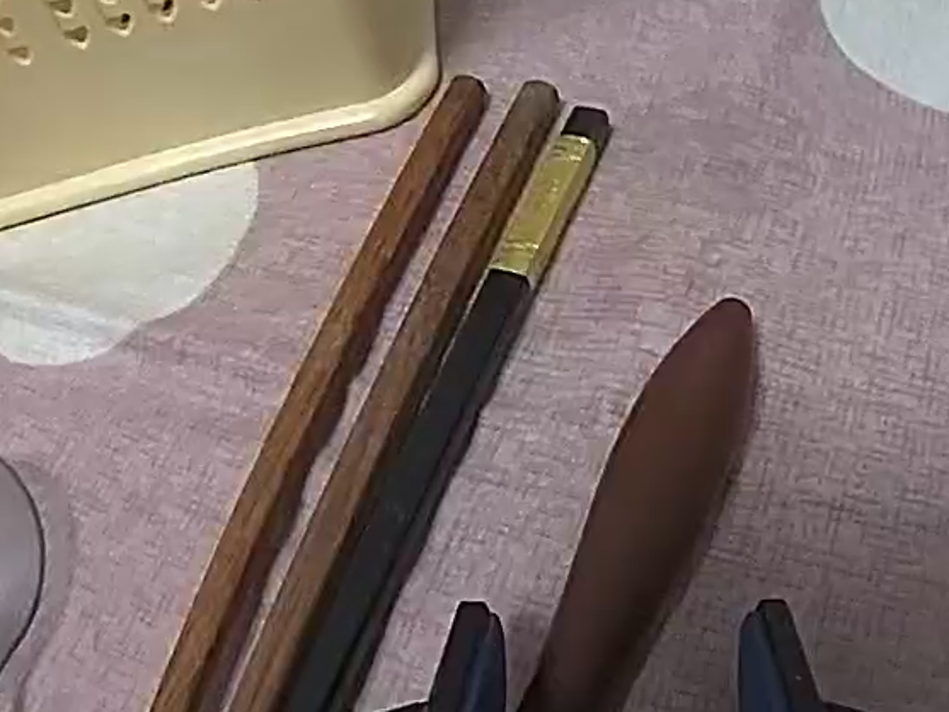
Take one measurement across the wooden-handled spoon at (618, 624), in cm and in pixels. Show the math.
True size: about 1.4 cm
Opposite edges: (559, 597), (655, 641)
Apparent size = sqrt((655 - 559)^2 + (641 - 597)^2) = 106 px
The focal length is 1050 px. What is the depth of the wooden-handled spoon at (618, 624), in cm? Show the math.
Distance = focal length * true size / apparent size = 1050 * 1.4 / 106 = 13.9 cm
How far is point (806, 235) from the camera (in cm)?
17.1
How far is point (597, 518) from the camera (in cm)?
14.0
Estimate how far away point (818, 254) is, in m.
0.17
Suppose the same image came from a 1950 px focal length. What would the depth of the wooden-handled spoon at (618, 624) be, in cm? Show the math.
Distance = focal length * true size / apparent size = 1950 * 1.4 / 106 = 25.8 cm
